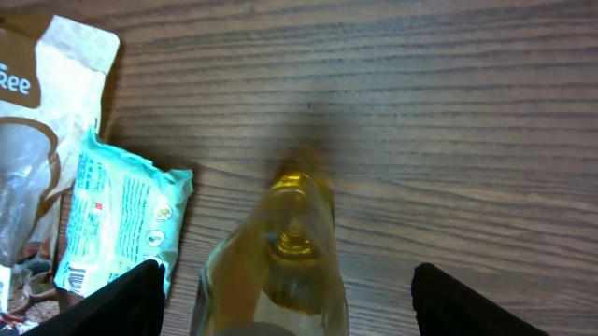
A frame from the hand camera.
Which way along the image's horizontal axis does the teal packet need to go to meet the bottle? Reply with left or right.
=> right
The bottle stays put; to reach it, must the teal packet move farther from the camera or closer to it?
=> closer
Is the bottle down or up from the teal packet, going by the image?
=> down
